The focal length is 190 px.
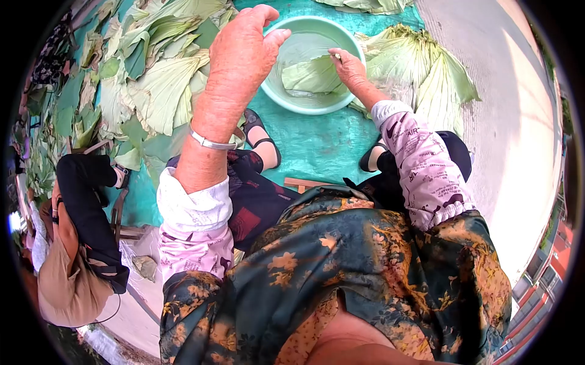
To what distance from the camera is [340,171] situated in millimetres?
684

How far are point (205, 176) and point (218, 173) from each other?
0.019 metres

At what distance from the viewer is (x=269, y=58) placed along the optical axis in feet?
0.494

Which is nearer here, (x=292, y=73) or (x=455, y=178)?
(x=455, y=178)

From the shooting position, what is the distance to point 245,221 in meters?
0.328

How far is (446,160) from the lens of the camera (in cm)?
19.9

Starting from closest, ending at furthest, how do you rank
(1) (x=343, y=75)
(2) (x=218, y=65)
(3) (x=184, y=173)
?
(2) (x=218, y=65), (3) (x=184, y=173), (1) (x=343, y=75)

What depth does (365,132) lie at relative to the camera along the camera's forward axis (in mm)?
657

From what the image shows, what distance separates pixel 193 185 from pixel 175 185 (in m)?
0.022

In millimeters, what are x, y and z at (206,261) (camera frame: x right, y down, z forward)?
(-113, 103, 207)

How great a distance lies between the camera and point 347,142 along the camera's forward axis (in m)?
0.661

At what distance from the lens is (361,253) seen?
0.211 m

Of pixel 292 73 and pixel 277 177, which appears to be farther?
pixel 277 177

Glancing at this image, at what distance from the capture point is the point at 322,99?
1.867 ft

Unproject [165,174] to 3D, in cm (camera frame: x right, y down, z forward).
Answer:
(-14.6, -0.7, 17.7)

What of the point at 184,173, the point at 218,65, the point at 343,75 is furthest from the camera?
the point at 343,75

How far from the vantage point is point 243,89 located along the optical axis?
14.7cm

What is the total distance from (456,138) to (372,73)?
39.2 cm

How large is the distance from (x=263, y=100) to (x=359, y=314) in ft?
2.107

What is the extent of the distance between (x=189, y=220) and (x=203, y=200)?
0.029 m

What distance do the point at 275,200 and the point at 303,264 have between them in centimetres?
18.6

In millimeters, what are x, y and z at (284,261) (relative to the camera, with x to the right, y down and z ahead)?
(-12, 101, 220)

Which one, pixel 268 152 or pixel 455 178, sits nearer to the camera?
pixel 455 178
